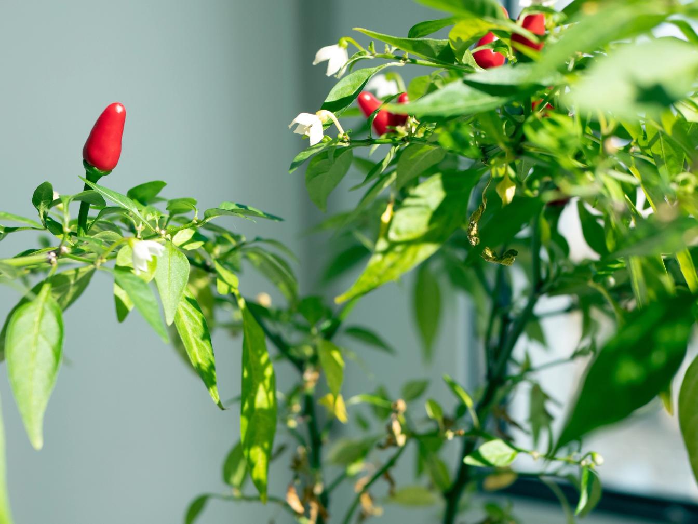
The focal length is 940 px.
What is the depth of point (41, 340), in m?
0.268
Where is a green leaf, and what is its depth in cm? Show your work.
Location: (257, 402)
Opposite edges: (243, 300), (262, 501)
Span in the image = √((262 − 243)² + (501 − 300)²) = 202 px
True span ≈ 7.1 cm
Distance = focal length × true span ÷ span in the image = 940 × 7.1 ÷ 202 = 33.0 cm
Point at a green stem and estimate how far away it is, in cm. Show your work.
Location: (85, 205)
Opposite edges: (79, 236), (94, 168)
Span in the image = √((94 − 79)² + (236 − 168)²) = 70 px
True span ≈ 2.4 cm
Distance = focal length × true span ÷ span in the image = 940 × 2.4 ÷ 70 = 32.2 cm
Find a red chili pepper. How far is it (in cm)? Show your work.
Location: (106, 138)
Opposite edges: (96, 168), (117, 102)
Span in the image = √((117 − 96)² + (168 − 102)²) = 69 px
True span ≈ 2.4 cm
Distance = focal length × true span ÷ span in the image = 940 × 2.4 ÷ 69 = 32.7 cm
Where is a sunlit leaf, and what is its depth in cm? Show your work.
Location: (34, 358)
Opposite edges: (31, 444), (44, 284)
Span in the image = √((44 − 31)² + (444 − 284)²) = 161 px
True span ≈ 4.5 cm
Distance = focal length × true span ÷ span in the image = 940 × 4.5 ÷ 161 = 26.3 cm
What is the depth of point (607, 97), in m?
0.214
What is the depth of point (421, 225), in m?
0.271
